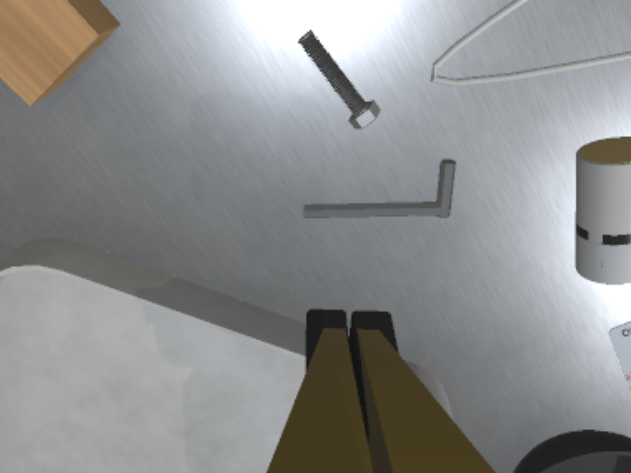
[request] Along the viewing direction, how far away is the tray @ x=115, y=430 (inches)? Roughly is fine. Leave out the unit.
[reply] 14
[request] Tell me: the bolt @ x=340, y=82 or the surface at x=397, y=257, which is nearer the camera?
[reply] bolt @ x=340, y=82
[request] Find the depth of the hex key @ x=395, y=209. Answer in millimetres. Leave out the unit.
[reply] 291
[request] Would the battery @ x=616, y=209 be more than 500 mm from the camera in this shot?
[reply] No
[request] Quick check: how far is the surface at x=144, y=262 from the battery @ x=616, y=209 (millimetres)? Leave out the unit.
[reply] 230
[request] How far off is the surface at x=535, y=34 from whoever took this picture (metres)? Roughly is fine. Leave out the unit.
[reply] 0.26
